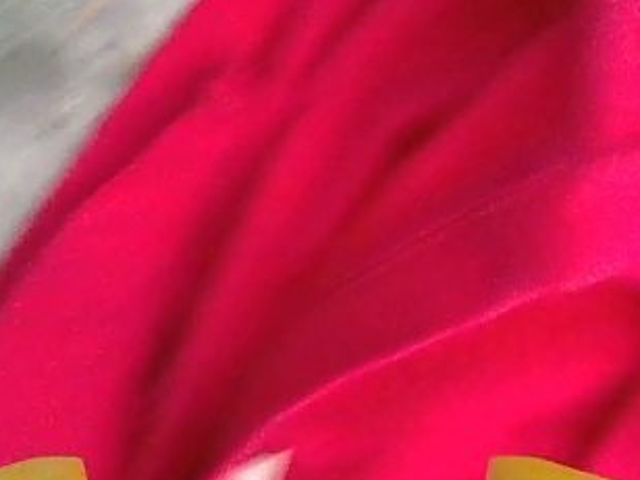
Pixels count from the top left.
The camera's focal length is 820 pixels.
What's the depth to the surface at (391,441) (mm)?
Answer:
Roughly 195 millimetres
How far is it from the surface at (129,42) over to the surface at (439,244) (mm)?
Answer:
Roughly 80 millimetres
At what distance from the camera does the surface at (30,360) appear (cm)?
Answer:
Roughly 17.0 centimetres
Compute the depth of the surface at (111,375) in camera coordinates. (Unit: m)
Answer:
Roughly 0.175 metres
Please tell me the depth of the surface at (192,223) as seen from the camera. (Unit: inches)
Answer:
Roughly 7.0 inches
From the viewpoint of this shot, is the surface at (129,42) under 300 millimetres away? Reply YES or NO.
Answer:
YES
